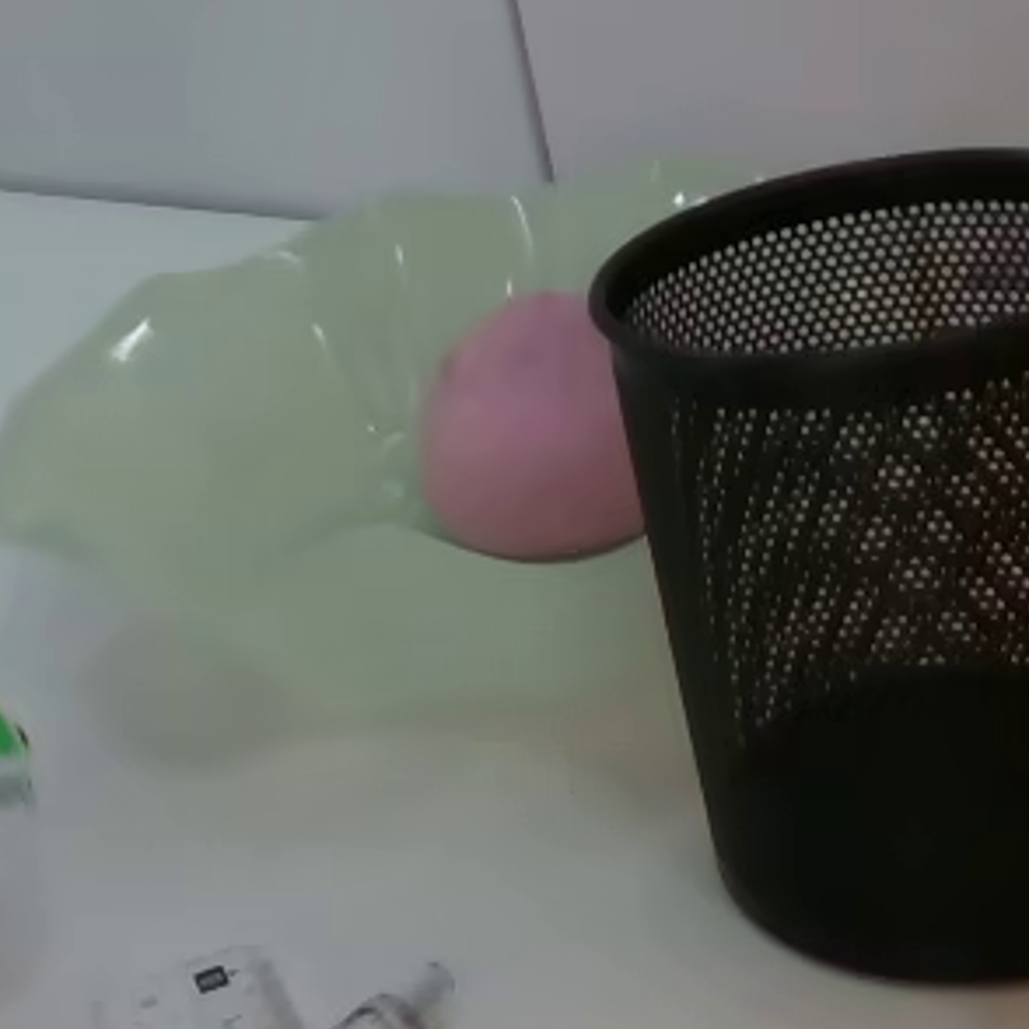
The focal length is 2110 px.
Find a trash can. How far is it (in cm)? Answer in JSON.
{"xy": [897, 372], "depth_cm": 28.0}
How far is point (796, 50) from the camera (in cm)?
57.2
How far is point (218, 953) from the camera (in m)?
0.355
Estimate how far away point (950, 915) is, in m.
0.313
